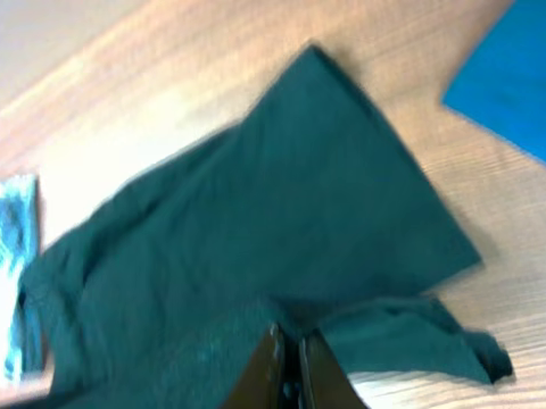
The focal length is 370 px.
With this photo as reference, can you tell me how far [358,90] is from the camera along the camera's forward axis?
36.4cm

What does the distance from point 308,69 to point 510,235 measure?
0.808 ft

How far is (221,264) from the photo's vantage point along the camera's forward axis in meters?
0.405

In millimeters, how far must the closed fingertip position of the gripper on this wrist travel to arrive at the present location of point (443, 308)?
266

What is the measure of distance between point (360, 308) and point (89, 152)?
417 mm

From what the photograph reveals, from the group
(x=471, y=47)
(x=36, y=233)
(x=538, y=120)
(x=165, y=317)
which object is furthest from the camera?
(x=36, y=233)

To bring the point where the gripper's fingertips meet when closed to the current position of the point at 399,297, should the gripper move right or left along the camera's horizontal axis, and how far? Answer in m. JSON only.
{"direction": "right", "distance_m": 0.108}

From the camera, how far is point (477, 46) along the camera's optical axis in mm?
321

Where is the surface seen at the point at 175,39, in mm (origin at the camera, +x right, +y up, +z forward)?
(-122, 210, 476)

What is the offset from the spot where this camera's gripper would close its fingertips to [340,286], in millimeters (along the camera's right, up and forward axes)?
(59, -44, 254)

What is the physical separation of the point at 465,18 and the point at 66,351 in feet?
1.924

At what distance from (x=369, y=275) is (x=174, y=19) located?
15.65 inches

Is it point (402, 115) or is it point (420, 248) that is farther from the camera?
point (402, 115)

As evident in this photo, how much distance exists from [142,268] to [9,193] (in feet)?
0.868

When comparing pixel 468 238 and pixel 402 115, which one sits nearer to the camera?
pixel 468 238

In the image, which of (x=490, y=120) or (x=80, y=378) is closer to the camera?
(x=490, y=120)

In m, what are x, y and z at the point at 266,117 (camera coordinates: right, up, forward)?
(-0.006, 0.092, 0.391)

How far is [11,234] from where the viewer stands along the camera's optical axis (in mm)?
533

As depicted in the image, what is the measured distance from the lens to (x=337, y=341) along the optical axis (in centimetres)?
32.6

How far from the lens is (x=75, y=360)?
1.560 ft

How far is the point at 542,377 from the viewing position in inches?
10.96

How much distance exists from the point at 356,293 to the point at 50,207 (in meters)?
0.451

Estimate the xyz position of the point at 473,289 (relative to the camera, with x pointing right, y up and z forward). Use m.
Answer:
(0.173, -0.073, 0.305)

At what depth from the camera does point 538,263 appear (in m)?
0.287

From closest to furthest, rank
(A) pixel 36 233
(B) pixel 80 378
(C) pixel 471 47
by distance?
(C) pixel 471 47 < (B) pixel 80 378 < (A) pixel 36 233

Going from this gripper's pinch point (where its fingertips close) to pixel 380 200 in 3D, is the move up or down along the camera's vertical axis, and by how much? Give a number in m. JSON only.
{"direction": "up", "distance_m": 0.038}

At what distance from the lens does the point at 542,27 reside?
0.284 m
